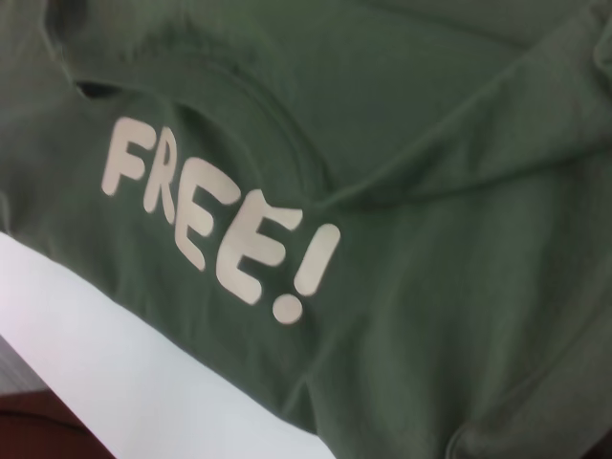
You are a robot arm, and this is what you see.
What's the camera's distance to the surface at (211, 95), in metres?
0.325
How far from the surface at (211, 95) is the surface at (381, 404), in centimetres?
18.9
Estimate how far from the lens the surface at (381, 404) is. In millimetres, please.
252
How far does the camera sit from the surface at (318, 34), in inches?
11.4
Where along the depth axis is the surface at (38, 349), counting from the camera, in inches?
16.4
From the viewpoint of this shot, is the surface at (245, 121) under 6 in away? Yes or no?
No
